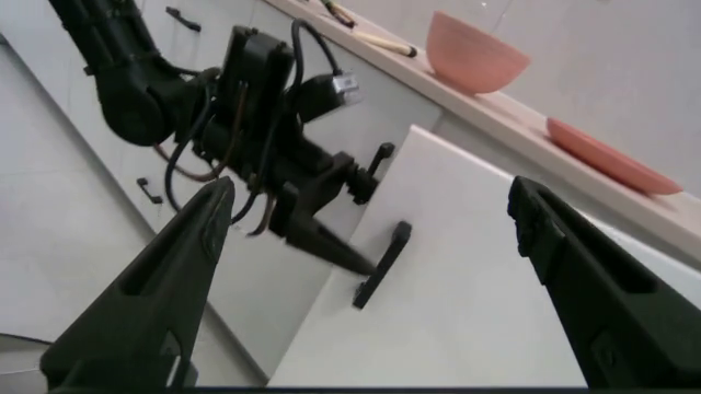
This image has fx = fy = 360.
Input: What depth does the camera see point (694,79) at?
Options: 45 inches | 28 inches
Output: 28 inches
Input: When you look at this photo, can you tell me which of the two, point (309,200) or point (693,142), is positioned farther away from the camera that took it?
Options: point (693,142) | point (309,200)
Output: point (693,142)
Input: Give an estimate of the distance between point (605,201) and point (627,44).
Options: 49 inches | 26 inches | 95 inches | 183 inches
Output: 26 inches
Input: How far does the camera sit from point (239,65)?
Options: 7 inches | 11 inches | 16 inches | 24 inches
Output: 11 inches
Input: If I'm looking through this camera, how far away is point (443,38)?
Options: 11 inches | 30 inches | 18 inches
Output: 18 inches
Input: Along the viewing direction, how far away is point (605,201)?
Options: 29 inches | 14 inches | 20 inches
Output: 14 inches
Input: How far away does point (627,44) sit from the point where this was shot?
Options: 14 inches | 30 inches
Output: 30 inches
